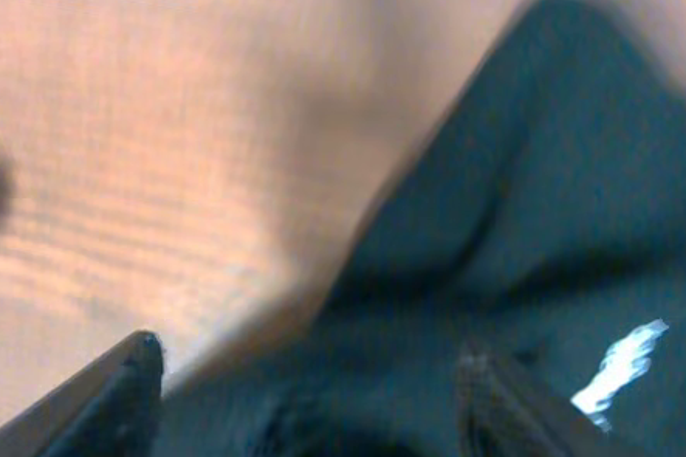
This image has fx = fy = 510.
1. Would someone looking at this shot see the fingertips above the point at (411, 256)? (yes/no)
No.
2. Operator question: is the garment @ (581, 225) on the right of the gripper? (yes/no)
Yes.
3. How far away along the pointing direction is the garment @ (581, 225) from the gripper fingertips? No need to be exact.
0.14 m.
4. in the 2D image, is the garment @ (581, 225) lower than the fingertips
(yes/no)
No.
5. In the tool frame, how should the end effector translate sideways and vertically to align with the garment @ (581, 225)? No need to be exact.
Right by 0.14 m, down by 0.05 m.
